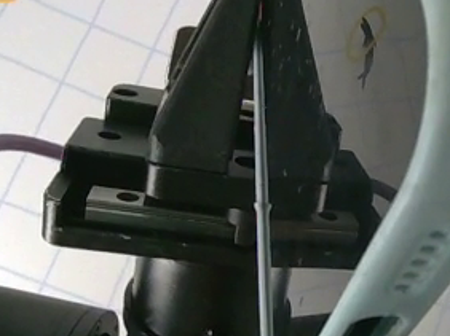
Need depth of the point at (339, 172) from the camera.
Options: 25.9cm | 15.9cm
15.9cm

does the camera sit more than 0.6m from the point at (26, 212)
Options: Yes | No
Yes

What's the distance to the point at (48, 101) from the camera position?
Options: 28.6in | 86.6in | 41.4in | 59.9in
28.6in

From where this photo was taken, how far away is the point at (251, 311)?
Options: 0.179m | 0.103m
0.179m

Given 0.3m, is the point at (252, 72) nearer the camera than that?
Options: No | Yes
Yes

